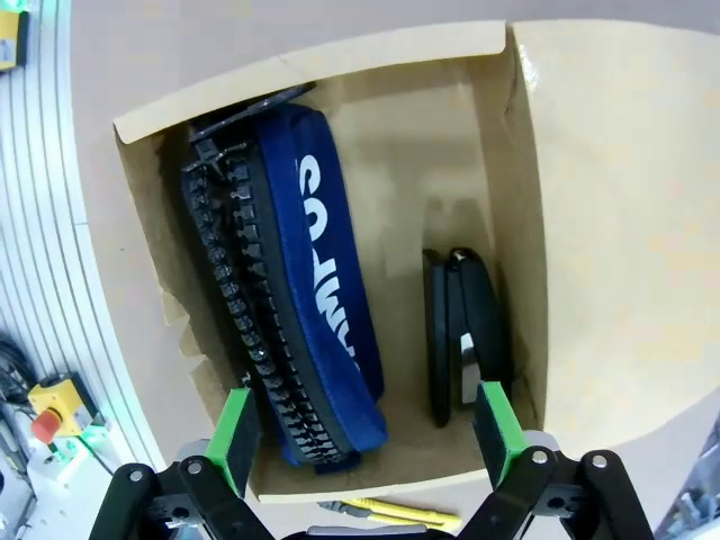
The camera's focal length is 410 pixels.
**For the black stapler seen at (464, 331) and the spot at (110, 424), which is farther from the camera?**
The spot at (110, 424).

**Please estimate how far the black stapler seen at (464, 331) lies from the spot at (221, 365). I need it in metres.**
Around 0.155 metres.

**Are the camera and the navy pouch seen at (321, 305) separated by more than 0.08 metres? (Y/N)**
Y.

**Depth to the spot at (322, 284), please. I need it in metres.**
Around 0.204 metres.

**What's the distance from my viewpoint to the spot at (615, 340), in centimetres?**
Around 18.6 centimetres.

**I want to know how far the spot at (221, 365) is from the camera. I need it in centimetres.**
Around 22.4 centimetres.

